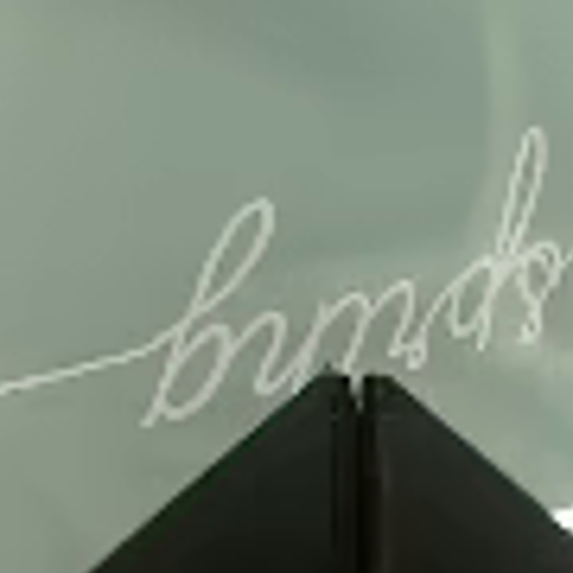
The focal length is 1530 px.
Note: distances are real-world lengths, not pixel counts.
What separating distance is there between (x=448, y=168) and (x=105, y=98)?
73 millimetres

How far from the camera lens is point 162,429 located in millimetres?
276

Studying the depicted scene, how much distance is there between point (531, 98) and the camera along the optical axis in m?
0.303

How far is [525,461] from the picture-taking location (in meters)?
0.320

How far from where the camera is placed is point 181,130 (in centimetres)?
26.6

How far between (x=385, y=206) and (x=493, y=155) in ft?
0.088

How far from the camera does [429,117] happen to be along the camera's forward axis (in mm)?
291

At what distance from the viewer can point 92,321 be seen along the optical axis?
0.265 metres

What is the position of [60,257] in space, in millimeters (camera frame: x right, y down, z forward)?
(-38, -5, 260)

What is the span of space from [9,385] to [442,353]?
0.291 feet

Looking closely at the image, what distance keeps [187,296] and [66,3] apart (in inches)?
2.20

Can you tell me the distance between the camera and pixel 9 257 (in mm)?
255

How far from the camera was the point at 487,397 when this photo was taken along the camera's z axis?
312mm

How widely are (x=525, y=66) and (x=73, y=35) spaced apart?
95 mm

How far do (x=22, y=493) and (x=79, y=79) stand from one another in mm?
71

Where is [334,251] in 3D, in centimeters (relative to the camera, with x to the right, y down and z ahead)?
(0.9, -0.7, 28.6)

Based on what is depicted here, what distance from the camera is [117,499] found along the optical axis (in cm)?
27.4

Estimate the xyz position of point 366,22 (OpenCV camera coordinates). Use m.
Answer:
(0.015, -0.049, 0.280)
